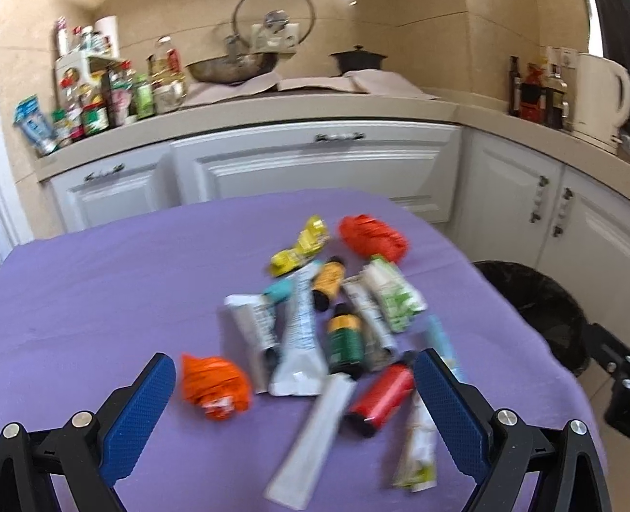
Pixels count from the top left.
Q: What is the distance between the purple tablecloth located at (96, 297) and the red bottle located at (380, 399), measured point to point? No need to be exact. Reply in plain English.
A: About 32 cm.
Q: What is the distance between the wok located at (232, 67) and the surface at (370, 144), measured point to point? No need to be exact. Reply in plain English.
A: About 46 cm.
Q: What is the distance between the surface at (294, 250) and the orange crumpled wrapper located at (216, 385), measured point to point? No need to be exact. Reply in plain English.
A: About 19 cm.
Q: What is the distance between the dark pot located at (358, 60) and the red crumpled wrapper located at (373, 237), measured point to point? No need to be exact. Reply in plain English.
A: About 84 cm.
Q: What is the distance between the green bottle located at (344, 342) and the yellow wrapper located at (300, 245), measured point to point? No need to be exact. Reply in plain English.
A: About 15 cm.
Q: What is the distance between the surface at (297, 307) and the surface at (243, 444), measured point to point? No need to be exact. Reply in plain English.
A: About 11 cm.
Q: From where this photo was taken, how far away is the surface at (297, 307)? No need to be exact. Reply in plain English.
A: It's 22 cm away.
